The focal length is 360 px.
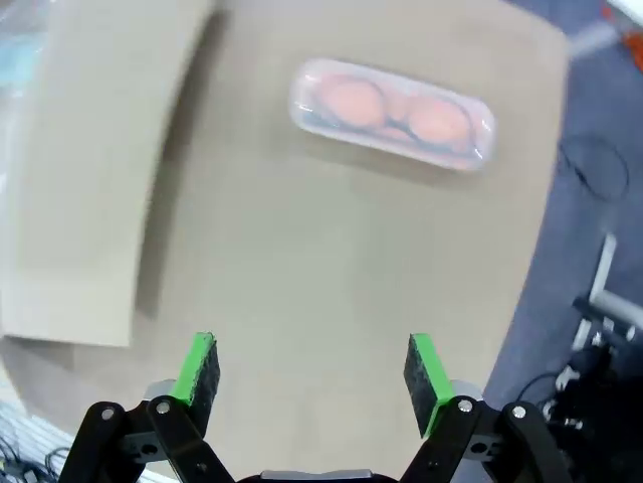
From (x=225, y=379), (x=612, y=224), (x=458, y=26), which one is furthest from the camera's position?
(x=612, y=224)

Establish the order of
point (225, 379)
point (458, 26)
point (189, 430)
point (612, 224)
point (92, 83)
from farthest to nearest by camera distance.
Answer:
point (612, 224)
point (225, 379)
point (458, 26)
point (92, 83)
point (189, 430)

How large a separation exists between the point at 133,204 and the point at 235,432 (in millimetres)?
255

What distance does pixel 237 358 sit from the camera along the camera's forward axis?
0.331 m

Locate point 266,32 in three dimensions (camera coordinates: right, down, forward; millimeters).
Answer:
(-48, -185, 272)

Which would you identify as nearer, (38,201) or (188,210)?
(38,201)

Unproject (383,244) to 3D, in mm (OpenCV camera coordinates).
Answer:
(52, -4, 303)

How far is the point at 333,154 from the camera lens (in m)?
0.291

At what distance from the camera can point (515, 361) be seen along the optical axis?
1.016 m

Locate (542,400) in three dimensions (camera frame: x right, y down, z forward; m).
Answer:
(0.787, 0.545, 1.051)

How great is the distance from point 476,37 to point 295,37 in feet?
0.523

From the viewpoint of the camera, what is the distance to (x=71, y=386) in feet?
1.159

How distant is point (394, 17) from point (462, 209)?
17.8 centimetres

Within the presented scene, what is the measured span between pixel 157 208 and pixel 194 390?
24.7 centimetres

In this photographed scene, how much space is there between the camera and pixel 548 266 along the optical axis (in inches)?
37.13

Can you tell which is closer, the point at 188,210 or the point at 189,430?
the point at 189,430

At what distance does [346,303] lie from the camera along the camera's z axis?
31.5 centimetres

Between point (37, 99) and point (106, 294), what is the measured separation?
6.76 inches

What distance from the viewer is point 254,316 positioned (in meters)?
0.321

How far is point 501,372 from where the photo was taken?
102.4cm

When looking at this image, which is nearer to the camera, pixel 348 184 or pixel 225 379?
pixel 348 184

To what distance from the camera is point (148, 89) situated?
0.788 feet

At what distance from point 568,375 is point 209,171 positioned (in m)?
1.395
